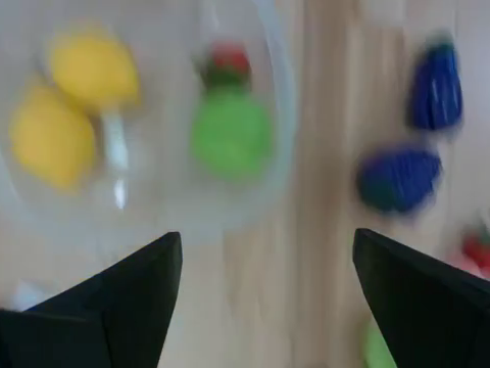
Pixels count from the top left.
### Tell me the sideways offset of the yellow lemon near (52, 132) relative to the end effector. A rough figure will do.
About 11cm to the left, I think.

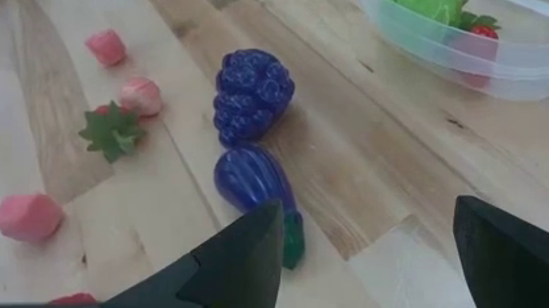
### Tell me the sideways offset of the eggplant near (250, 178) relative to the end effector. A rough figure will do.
About 5cm to the left, I think.

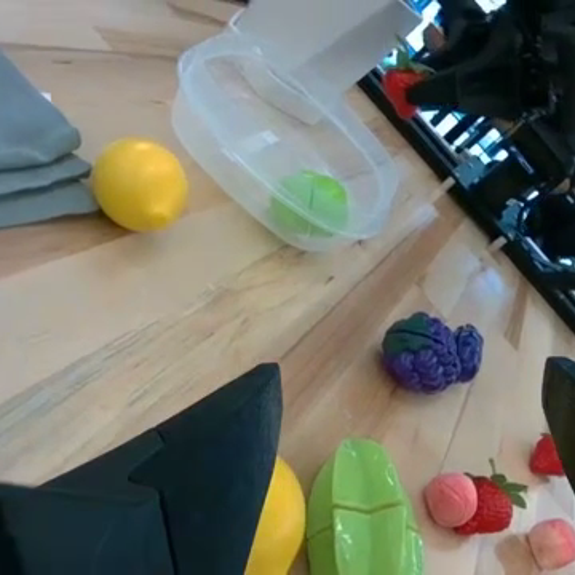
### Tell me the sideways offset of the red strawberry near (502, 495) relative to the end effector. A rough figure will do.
About 7cm to the right, I think.

